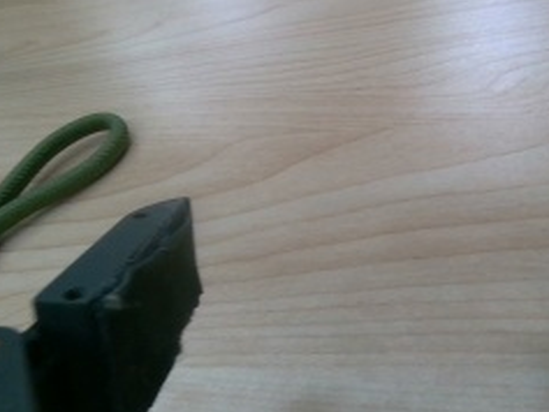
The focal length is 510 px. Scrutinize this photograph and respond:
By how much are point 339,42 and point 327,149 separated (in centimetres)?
6.5

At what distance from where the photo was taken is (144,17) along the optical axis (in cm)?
28.4

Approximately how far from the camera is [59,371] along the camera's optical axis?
0.234 feet

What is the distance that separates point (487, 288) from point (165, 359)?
8.0 cm

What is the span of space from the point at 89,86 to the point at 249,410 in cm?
18.3

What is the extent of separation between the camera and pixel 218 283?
15.0cm

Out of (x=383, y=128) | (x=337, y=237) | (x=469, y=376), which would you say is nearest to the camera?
(x=469, y=376)

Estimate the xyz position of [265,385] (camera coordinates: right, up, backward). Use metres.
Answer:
(-0.002, -0.044, -0.125)

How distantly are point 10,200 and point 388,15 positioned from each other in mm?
168

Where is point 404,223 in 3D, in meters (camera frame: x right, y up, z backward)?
(0.038, -0.005, -0.142)

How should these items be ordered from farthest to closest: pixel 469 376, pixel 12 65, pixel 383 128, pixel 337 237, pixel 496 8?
pixel 12 65 → pixel 496 8 → pixel 383 128 → pixel 337 237 → pixel 469 376

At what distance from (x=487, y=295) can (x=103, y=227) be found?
127 mm

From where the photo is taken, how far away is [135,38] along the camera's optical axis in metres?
0.270

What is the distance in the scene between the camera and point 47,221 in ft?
0.635

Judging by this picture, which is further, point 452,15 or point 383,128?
point 452,15

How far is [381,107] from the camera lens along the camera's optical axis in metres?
0.178

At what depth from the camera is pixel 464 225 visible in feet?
0.444

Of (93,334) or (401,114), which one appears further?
(401,114)

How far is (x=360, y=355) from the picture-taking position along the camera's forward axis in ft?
0.400

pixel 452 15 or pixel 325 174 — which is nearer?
pixel 325 174

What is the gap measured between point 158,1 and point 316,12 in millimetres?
104

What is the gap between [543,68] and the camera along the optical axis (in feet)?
0.542

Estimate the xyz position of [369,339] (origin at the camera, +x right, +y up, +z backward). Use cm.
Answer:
(2.4, -3.3, -12.4)
